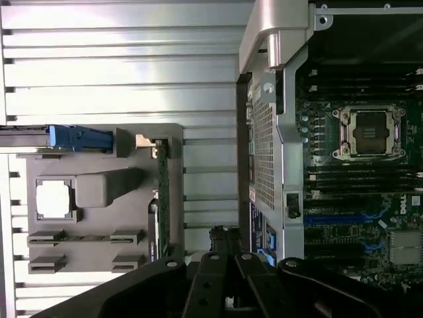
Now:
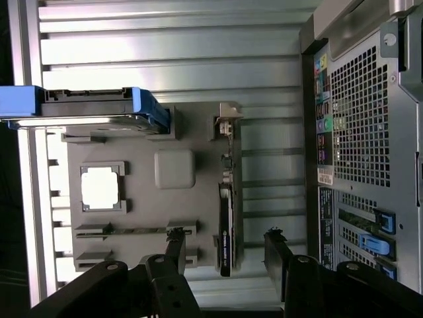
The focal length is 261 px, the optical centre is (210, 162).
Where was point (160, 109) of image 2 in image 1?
[94, 135]
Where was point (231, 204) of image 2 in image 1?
[157, 218]
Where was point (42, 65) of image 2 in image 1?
[5, 87]
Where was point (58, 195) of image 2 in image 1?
[18, 203]
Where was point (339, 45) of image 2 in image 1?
[259, 79]
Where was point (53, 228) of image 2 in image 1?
[13, 233]
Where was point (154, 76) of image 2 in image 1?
[109, 99]
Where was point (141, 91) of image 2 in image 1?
[56, 128]
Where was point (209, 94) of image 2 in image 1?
[154, 116]
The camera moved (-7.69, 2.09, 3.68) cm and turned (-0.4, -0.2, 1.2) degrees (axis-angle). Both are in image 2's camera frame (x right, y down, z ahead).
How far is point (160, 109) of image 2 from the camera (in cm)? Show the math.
Same point in image 1: (94, 135)
Lens distortion: small
With the camera's turn undone = (94, 135) rotated by (0.4, 0.2, -1.2) degrees = (94, 136)
Disparity in x = 94 - 160 = -66 px
Pixels from centre = 94 - 210 = -116 px
Depth = (focal length * move right - pixels from centre * move ahead) / disparity = (261 * (-7.69) - (-116) * 3.68) / (-66) = (-2007.09 - (-426.88)) / (-66) = -1580.21 / (-66) = 23.9 cm
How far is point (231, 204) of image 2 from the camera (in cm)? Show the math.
Same point in image 1: (157, 218)
Lens distortion: small
With the camera's turn undone = (157, 218) rotated by (0.4, 0.2, -1.2) degrees = (159, 217)
Disparity in x = 159 - 231 = -72 px
Pixels from centre = 159 - 210 = -51 px
Depth = (focal length * move right - pixels from centre * move ahead) / disparity = (261 * (-7.69) - (-51) * 3.68) / (-72) = (-2007.09 - (-187.68)) / (-72) = -1819.41 / (-72) = 25.3 cm
